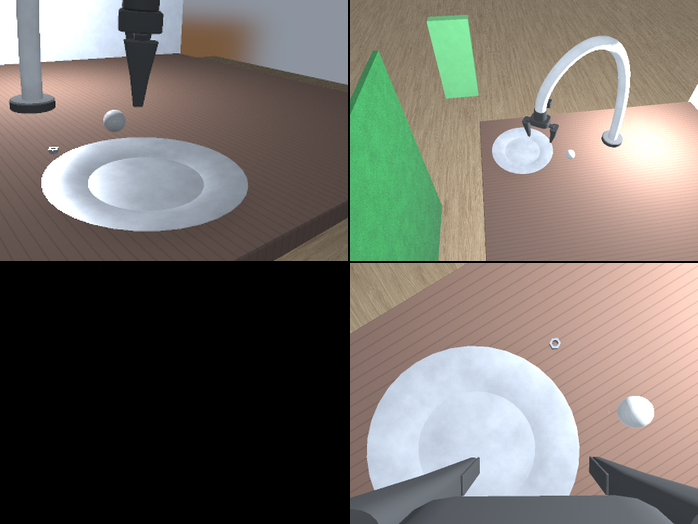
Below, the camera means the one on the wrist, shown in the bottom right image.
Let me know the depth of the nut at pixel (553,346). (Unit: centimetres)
The camera is separated from the nut at pixel (553,346) by 23.1 cm.
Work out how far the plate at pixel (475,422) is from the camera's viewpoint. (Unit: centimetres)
From where the picture was taken, the plate at pixel (475,422) is about 23.2 cm away.
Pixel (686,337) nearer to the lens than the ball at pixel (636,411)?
No.
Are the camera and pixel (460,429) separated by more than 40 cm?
No.
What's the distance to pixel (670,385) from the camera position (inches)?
The depth of pixel (670,385) is 9.1 in.
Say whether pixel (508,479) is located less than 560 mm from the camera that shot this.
Yes.
